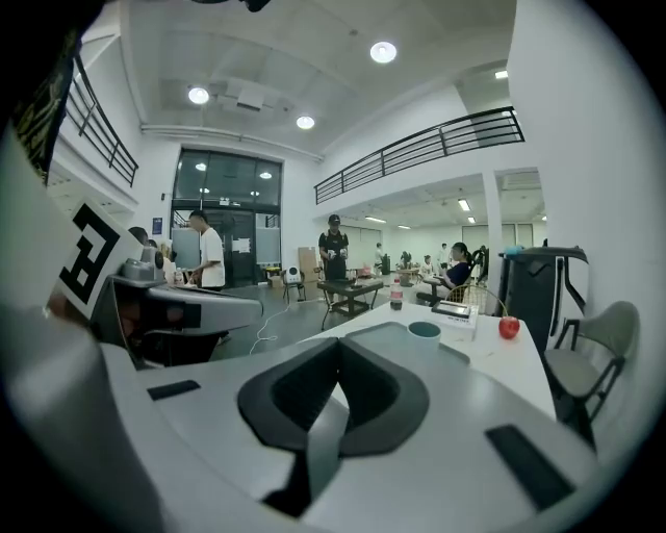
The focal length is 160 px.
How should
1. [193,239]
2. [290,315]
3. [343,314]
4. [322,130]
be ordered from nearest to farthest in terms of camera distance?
[343,314] → [290,315] → [193,239] → [322,130]

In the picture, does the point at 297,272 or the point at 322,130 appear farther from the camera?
the point at 322,130

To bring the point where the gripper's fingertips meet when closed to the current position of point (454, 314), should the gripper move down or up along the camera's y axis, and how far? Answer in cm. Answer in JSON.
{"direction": "down", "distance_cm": 15.5}

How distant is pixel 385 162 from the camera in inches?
135.15

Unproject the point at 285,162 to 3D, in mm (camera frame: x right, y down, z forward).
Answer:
(-1895, -3578, 5031)

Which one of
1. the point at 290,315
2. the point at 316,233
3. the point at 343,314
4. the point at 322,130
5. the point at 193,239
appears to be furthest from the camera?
the point at 316,233

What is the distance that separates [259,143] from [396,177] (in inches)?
179.65

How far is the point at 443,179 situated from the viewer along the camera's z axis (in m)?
2.36

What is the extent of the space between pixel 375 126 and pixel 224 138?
461.7 centimetres

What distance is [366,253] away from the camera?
6.77 meters

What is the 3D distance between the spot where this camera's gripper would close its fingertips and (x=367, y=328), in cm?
52.2

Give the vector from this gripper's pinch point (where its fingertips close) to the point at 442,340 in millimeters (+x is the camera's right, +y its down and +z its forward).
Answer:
(364, 218, 342)

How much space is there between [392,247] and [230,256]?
5.98 m

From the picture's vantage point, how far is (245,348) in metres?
1.49

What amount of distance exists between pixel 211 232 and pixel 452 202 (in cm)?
495.5

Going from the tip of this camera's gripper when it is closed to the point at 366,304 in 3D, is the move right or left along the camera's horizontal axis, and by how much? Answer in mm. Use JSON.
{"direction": "right", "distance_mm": 378}

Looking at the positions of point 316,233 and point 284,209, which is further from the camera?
point 316,233

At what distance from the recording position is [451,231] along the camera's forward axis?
17.076 ft

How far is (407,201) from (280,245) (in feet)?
13.92

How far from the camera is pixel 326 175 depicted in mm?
5368

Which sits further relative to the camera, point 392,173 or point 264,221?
point 264,221

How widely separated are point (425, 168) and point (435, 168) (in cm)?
21.9

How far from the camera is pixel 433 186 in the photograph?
8.924 ft

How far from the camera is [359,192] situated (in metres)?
3.98

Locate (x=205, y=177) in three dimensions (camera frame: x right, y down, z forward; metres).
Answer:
(-4.060, -2.583, 3.661)

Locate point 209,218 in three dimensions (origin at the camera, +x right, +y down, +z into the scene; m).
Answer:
(-3.848, -1.309, 3.893)

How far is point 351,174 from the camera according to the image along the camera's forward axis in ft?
14.36
